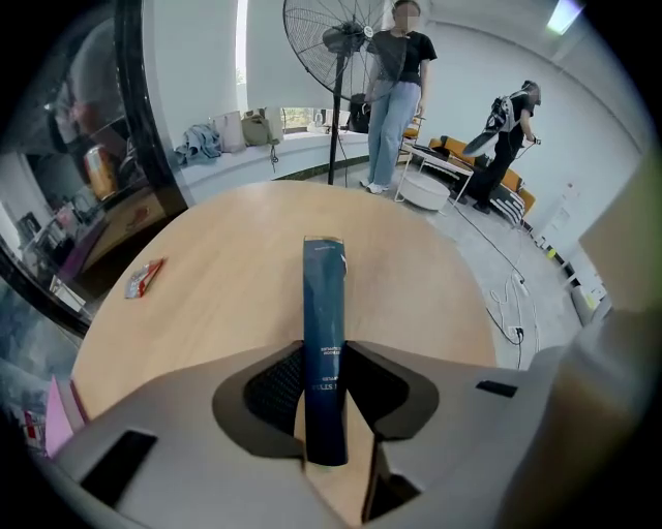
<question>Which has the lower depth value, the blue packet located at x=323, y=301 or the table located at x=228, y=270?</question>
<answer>the blue packet</answer>
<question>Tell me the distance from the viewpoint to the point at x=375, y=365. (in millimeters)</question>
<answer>71 mm</answer>
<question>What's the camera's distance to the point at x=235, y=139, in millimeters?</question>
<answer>698 mm</answer>
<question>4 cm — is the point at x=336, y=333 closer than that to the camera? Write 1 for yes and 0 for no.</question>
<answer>0</answer>
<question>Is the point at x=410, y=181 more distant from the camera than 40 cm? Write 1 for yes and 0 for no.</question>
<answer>1</answer>
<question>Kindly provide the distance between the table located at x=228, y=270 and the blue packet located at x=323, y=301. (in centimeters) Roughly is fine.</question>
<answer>12 cm</answer>
